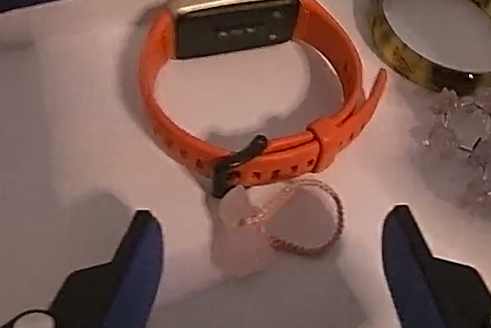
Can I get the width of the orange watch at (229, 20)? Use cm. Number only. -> 6.7
